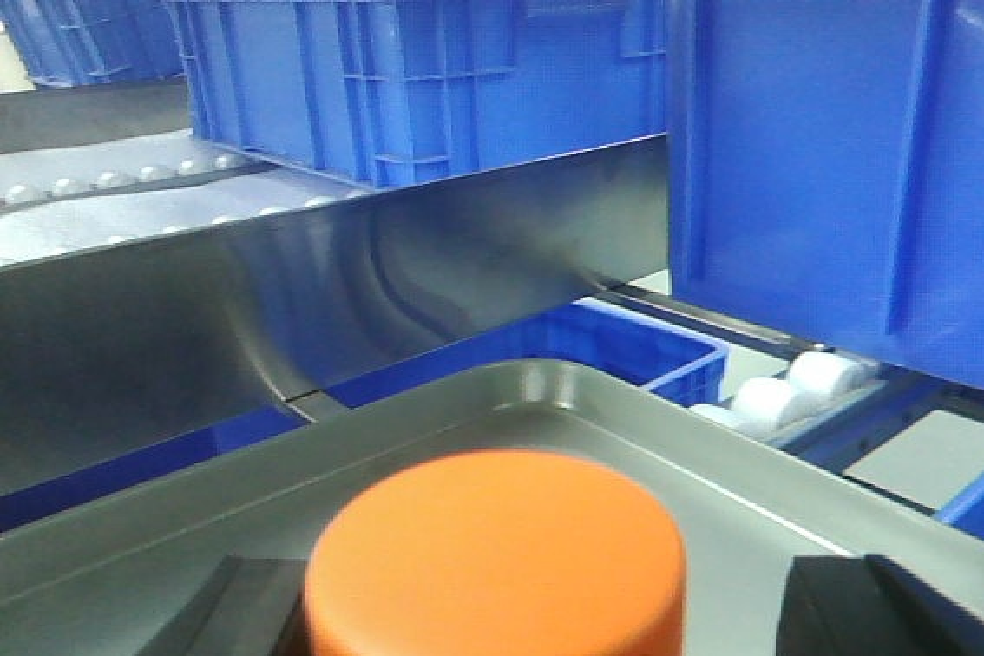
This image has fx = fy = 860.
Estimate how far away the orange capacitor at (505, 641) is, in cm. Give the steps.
True size ≈ 4.2 cm
Edge pixels: (313, 641), (681, 641)
Apparent size = 681 - 313 = 368 px
Depth = focal length × true size / apparent size = 860 × 4.2 / 368 = 9.8 cm
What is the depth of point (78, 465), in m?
0.364
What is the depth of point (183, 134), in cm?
84.4
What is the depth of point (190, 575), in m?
0.249
